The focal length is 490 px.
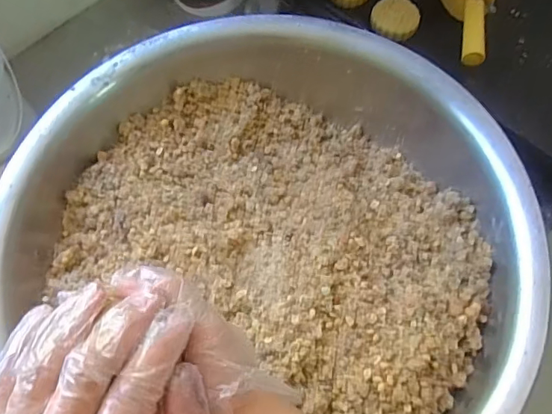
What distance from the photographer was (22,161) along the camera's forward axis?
1.781ft

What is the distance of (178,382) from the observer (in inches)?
10.10

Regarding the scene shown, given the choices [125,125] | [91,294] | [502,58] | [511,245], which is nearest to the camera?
[91,294]

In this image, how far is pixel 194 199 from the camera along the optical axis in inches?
23.34

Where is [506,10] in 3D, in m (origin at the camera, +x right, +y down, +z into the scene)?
(0.356, -0.303, 0.744)

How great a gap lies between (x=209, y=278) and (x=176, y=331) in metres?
0.27

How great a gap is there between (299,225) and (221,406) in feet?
1.07

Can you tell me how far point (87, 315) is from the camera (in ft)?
0.87

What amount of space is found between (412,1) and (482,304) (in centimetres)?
46.7

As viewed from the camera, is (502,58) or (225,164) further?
(502,58)

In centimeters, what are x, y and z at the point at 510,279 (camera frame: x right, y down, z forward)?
(23.4, 7.3, 48.4)

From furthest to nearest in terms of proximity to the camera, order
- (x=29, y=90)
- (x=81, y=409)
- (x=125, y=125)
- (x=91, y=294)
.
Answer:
(x=29, y=90), (x=125, y=125), (x=91, y=294), (x=81, y=409)

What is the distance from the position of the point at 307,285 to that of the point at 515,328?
203 millimetres

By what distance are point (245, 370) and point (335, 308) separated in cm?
24.2

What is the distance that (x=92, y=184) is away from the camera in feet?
1.95

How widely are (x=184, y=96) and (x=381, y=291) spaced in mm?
354

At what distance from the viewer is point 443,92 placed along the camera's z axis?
0.55 meters

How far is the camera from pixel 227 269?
53.2 cm

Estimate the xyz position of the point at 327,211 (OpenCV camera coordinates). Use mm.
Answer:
(62, 5, 583)

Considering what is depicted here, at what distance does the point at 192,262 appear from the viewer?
1.749 ft

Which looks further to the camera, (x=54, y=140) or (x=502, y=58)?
(x=502, y=58)

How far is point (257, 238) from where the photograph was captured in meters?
0.57

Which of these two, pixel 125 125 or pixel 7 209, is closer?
pixel 7 209
